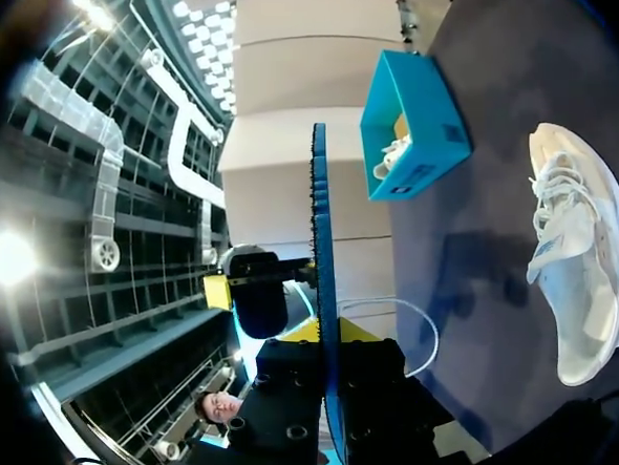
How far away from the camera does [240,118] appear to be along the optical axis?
195.3 centimetres

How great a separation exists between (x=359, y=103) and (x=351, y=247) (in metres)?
1.459

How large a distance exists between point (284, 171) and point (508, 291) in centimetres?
166.2

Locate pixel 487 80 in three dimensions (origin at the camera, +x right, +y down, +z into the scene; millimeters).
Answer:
(307, -280, 225)

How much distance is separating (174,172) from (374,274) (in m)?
6.055

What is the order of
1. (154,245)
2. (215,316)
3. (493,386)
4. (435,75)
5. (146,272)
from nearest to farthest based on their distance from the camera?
1. (493,386)
2. (435,75)
3. (146,272)
4. (154,245)
5. (215,316)

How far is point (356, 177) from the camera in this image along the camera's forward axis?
1725 mm

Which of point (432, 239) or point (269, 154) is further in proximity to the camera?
point (269, 154)

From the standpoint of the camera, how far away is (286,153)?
1.706 m

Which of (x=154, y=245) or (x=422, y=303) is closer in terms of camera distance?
(x=422, y=303)

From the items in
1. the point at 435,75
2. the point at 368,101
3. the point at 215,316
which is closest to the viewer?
the point at 435,75

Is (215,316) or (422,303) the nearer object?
(422,303)

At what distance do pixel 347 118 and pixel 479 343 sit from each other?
2.049 meters

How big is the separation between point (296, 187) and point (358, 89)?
122.1cm

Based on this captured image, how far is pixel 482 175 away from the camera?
31.4 centimetres

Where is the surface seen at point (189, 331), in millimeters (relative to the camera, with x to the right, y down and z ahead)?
(-4047, 3181, 6010)

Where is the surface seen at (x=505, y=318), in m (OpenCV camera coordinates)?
(0.337, 0.151, 0.250)

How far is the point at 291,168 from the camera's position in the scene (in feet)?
5.592

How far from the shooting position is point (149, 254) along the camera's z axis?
5.345m

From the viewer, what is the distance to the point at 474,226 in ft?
1.156

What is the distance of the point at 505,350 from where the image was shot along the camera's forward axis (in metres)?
0.231

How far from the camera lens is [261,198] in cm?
180.6

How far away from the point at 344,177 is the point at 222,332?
8.656 m
